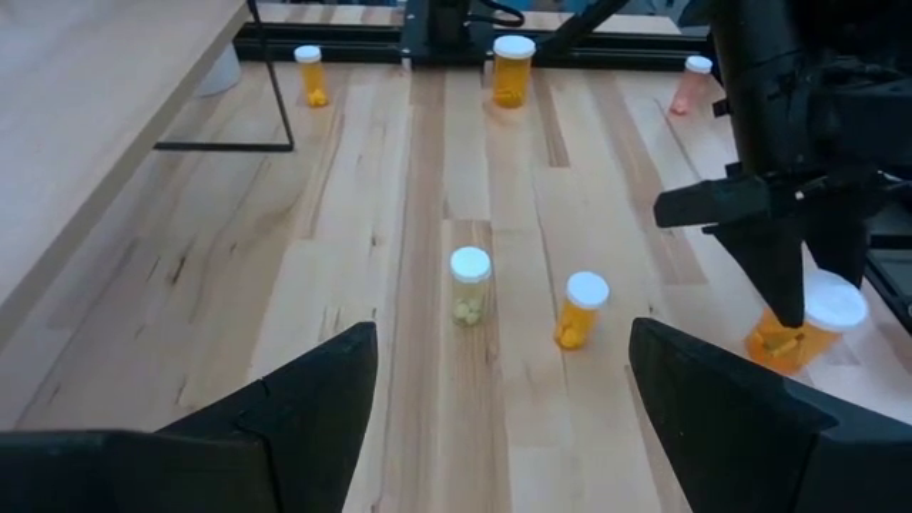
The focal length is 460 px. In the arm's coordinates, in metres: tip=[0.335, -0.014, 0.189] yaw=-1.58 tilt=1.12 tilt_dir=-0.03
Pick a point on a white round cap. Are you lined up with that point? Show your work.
White round cap: at (470, 261)
Where the gripper would land if lowered vertically: below the picture
Gap right in the picture ≈ 0.003 m
Gap up in the picture ≈ 0.149 m
Picture right, in the arm's axes = (cos(yaw), sin(yaw)) = (cos(-1.58), sin(-1.58)) = (-0.009, -1.000)
Picture up, in the arm's axes = (-sin(yaw), cos(yaw)) = (1.000, -0.009)
Move = gap right × picture right + gap up × picture up = 0.003 × (-0.009, -1.000) + 0.149 × (1.000, -0.009) = (0.149, -0.004) m
Goal = tip + move = (0.335, -0.014) + (0.149, -0.004) = (0.484, -0.018) m
Length of the move = √(0.149² + (-0.004)²) = 0.149 m
Lined up (within 0.02 m)? 0.149 ≥ 0.02, so no
